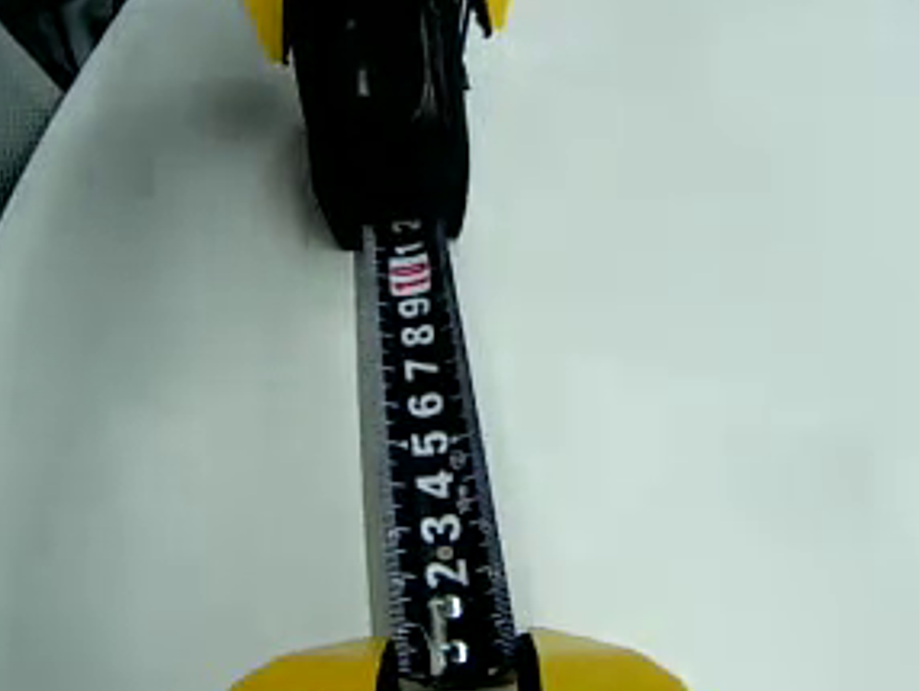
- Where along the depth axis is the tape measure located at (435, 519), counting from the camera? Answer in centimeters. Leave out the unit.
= 14
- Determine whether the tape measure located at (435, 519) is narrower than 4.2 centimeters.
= yes
